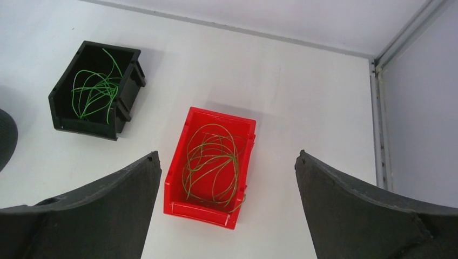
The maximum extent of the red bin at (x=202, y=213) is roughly 180 mm.
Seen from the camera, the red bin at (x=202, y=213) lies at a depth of 365 mm.
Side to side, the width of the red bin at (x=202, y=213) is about 119 mm.
